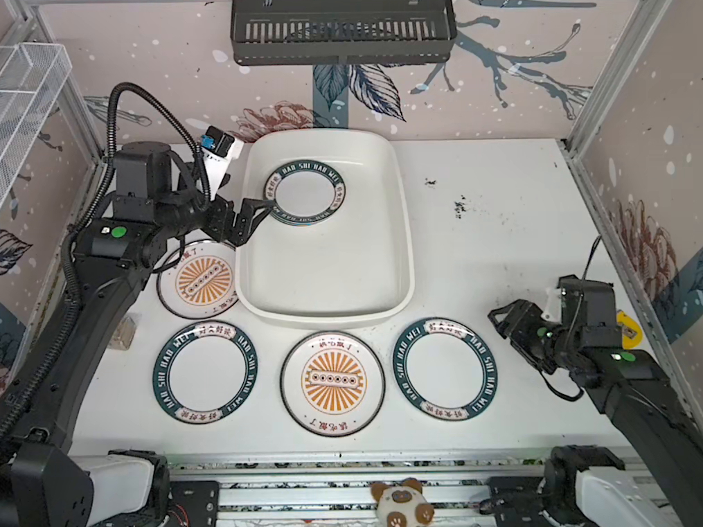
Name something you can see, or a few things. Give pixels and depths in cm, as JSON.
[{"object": "brown plush toy", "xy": [403, 507], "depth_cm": 72.0}]
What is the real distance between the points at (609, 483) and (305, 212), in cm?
67.8
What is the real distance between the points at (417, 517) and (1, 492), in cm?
53.9
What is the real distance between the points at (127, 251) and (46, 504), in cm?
23.0
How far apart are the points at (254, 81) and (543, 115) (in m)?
0.692
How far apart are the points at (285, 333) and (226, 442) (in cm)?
20.3
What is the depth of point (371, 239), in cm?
105.5
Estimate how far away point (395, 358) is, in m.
0.884
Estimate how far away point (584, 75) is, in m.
1.123
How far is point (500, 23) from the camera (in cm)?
103.4
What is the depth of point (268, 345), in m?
0.906
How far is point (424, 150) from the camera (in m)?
1.222
